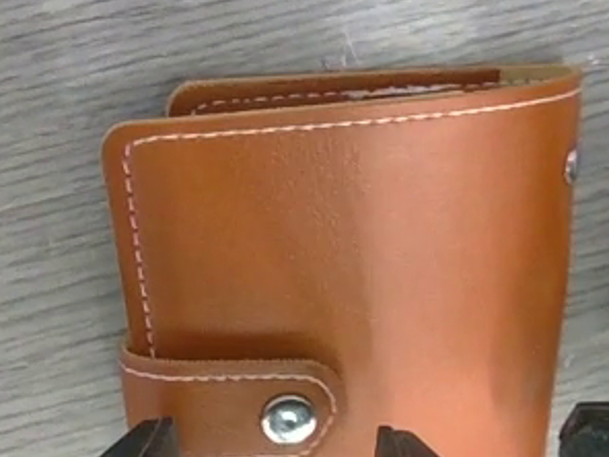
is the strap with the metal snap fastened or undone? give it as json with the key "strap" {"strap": "fastened"}
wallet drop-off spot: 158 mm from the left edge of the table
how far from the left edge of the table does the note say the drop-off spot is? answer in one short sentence the note says the drop-off spot is 158 mm from the left edge of the table.
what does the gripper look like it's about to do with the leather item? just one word grasping
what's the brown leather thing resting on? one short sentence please the brown leather thing is resting on a grey wood-grain surface.
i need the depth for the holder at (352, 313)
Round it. 6 inches
